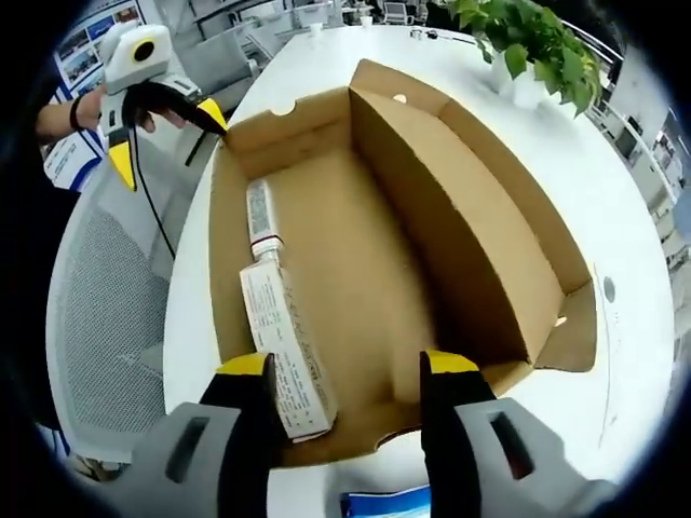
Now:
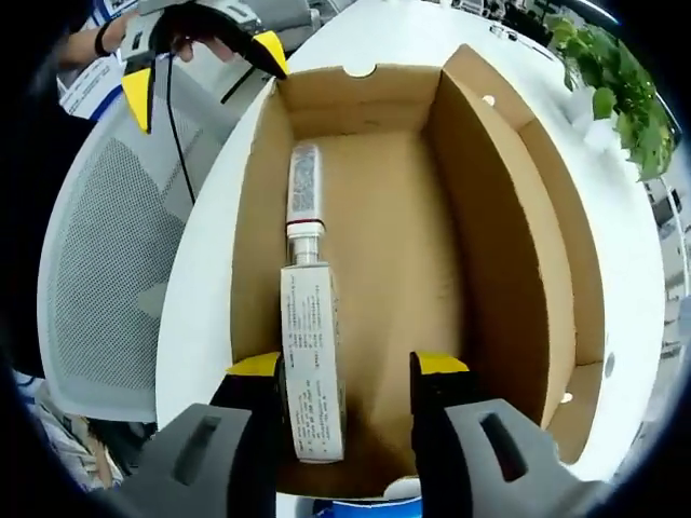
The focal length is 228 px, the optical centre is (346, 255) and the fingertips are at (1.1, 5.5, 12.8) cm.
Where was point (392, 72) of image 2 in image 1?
[310, 103]
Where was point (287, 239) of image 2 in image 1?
[254, 257]
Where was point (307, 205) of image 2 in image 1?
[264, 226]
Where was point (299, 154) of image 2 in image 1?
[252, 190]
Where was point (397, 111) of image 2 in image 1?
[325, 133]
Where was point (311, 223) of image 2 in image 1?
[269, 239]
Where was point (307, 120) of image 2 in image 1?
[253, 161]
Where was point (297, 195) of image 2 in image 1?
[255, 222]
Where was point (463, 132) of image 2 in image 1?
[375, 131]
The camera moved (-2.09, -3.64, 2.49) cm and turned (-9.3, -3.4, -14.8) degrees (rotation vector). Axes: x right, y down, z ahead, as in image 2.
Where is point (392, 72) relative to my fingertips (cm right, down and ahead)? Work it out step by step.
Match in image 1: (310, 103)
Lens distortion: too large to triangulate
Depth by eye ≈ 14.5 cm
Right of the camera ≈ 3.9 cm
Down from the camera ≈ -15.5 cm
From the fingertips = (right, down, depth) - fingertips = (3.9, -15.5, 14.5) - (1.1, 5.5, 12.8) = (2.8, -21.0, 1.7) cm
Between the fingers? no
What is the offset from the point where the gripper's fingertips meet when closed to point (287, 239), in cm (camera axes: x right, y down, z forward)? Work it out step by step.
Match in image 1: (254, 257)
Lens distortion: small
Without the rotation = (254, 257) rotated by (9.3, 3.4, 14.8) degrees = (275, 199)
Shift in y = 199 - 239 = -40 px
Pixels from centre = 199 - 255 = -56 px
Depth = (focal length * move down - pixels from centre * move ahead) / shift = (228 * (-3.64) - (-56) * 2.49) / (-40) = (-829.92 - (-139.44)) / (-40) = -690.48 / (-40) = 17.3 cm
Right of the camera = (x - centre x) * depth / focal length = (287 - 346) * 17.3 / 228 = -4.5 cm
Down from the camera = (y - centre y) * depth / focal length = (239 - 255) * 17.3 / 228 = -1.2 cm
From the fingertips = (right, down, depth) - fingertips = (-4.5, -1.2, 17.3) - (1.1, 5.5, 12.8) = (-5.6, -6.7, 4.5) cm
Between the fingers? no
